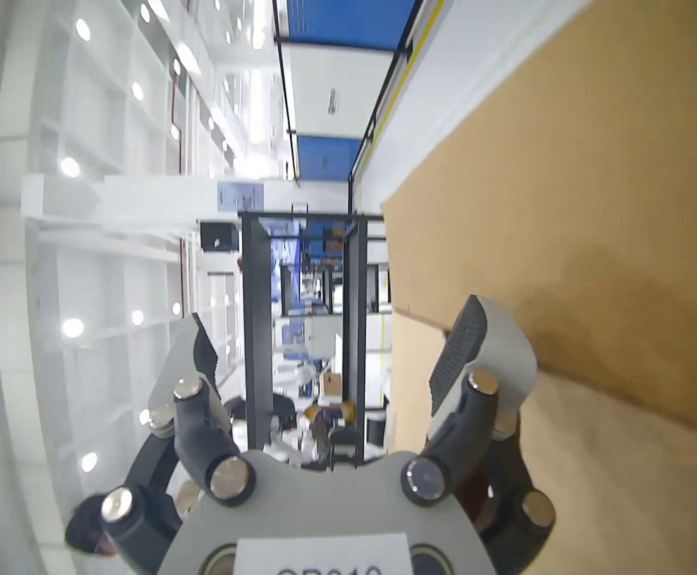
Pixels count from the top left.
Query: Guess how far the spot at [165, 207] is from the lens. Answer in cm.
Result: Depth: 391.4 centimeters.
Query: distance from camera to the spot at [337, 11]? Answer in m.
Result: Roughly 1.849 meters.
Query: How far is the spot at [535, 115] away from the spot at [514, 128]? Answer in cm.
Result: Best guess: 1.1 centimeters.
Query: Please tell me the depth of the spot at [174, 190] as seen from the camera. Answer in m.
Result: 3.850 meters or so.
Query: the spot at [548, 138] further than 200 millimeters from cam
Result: no
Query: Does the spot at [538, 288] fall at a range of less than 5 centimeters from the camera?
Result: no
